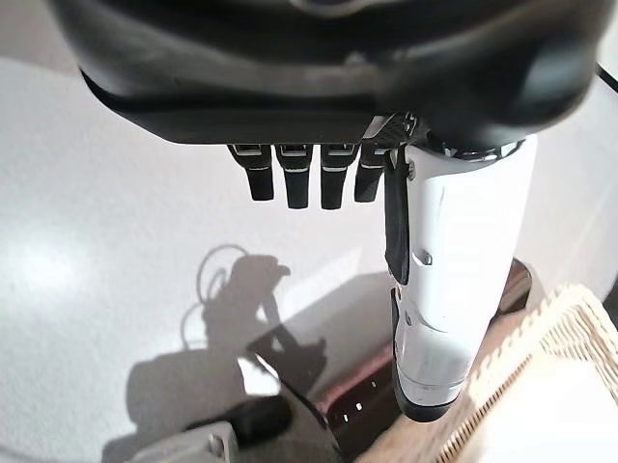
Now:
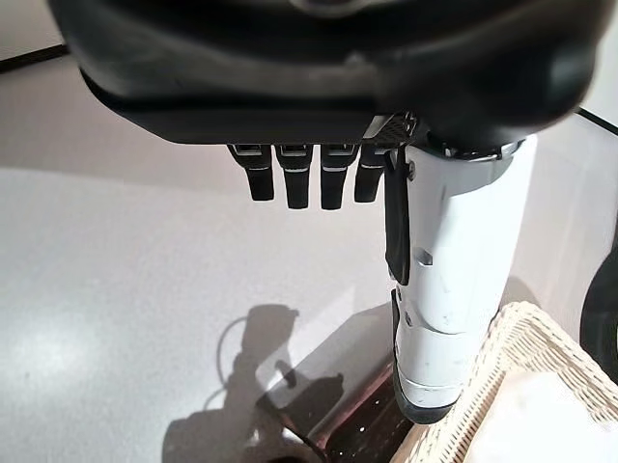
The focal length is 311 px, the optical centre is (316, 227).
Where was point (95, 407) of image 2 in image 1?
[82, 328]
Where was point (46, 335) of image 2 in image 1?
[36, 248]
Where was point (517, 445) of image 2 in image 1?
[538, 437]
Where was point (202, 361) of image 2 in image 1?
[196, 298]
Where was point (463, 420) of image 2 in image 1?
[484, 402]
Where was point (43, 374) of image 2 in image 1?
[30, 288]
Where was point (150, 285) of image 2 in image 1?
[149, 212]
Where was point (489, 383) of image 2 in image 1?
[514, 364]
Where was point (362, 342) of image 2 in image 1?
[363, 303]
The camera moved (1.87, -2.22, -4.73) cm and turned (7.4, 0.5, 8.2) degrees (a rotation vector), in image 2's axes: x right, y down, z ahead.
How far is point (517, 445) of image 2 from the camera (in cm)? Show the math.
Same point in image 1: (538, 437)
Lens distortion: small
With the camera's turn undone = (538, 437) rotated by (-7.4, -0.5, -8.2) degrees = (588, 461)
Shift in x = 588 - 517 = 71 px
Pixels from centre = 588 - 316 = 272 px
Depth = (focal length * move right - pixels from centre * move ahead) / shift = (311 * 1.87 - 272 * (-4.73)) / 71 = (581.57 - (-1286.56)) / 71 = 1868.13 / 71 = 26.3 cm
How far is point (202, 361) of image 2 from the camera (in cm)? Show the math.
Same point in image 1: (196, 298)
Lens distortion: small
With the camera's turn undone = (196, 298) rotated by (-7.4, -0.5, -8.2) degrees = (202, 360)
Shift in y = 360 - 361 = -1 px, too small to triangulate
Depth ≈ 56.5 cm
